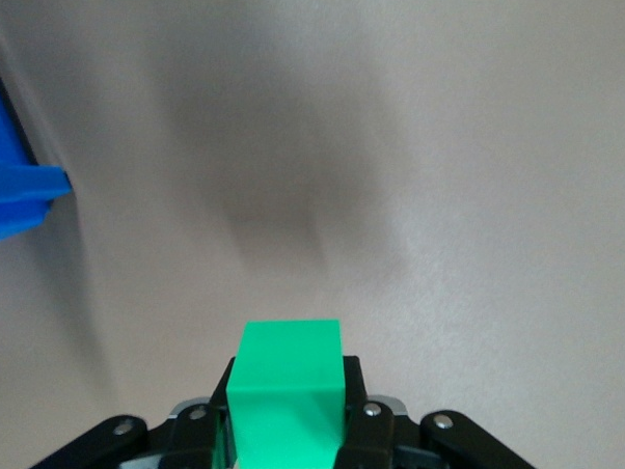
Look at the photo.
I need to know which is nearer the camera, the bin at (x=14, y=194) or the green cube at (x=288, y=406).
the green cube
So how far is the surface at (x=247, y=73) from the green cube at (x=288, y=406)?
192 millimetres
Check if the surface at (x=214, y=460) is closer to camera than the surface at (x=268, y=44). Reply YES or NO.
YES
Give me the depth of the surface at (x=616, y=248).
225 millimetres
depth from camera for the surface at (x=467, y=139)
227 millimetres
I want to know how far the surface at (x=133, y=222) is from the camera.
258 millimetres
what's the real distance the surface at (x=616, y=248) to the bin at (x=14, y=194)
338 millimetres
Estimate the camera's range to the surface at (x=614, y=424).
238 millimetres
